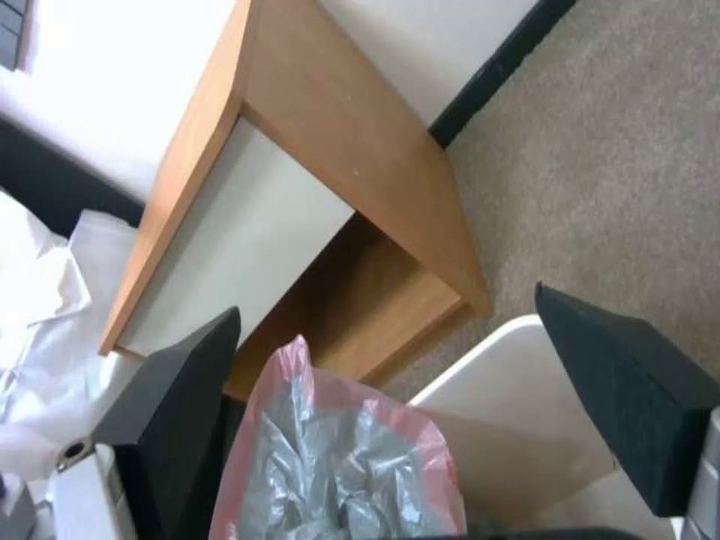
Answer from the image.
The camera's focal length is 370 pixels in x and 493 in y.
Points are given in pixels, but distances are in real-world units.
Q1. I want to know how far the spot at pixel (181, 460) is from the spot at pixel (123, 153). Round it. Spell it out.
A1. thirty inches

Q2. Pick the farther one: the spot at pixel (54, 281) or the spot at pixel (181, 460).
A2. the spot at pixel (54, 281)

Q3. If I'm looking through this camera, how far away is the spot at pixel (169, 112)? Round it. Spell it out.
A3. twenty-six inches

Q4. Looking at this photo, what's the depth of the spot at pixel (123, 153)? Round it. Spell it out.
A4. twenty-eight inches

Q5. Length of the straight line joining the spot at pixel (187, 92) and the spot at pixel (461, 73)? Round it. Spell it out.
A5. twenty inches

